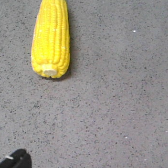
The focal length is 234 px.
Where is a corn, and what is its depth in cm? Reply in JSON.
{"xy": [50, 35], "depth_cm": 31.7}
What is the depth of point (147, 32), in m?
0.401
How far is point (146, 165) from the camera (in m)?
0.274
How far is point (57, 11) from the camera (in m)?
0.349
